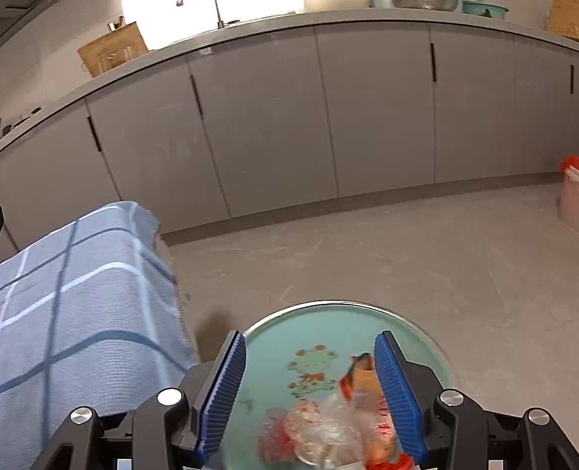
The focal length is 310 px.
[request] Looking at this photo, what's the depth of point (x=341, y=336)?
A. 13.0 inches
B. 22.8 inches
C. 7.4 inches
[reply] A.
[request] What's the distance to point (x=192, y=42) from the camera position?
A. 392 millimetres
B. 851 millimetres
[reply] B.
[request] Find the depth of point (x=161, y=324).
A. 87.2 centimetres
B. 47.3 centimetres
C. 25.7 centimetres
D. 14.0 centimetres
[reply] C.
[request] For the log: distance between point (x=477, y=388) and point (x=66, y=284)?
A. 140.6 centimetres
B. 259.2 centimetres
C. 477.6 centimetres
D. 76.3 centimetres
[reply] D.
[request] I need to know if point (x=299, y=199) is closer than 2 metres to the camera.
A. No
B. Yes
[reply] B.
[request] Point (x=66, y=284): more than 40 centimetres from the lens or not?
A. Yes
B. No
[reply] B.
